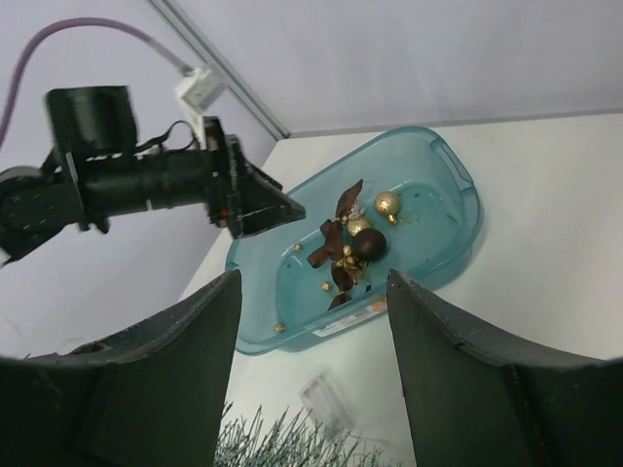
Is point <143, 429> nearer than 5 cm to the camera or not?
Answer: no
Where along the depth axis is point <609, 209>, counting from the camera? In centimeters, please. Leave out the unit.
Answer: 39.3
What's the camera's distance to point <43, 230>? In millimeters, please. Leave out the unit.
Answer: 310
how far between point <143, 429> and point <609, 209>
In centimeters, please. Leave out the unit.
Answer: 47.4
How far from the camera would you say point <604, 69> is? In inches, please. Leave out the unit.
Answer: 17.2
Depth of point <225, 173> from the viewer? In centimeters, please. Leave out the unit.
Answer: 35.6
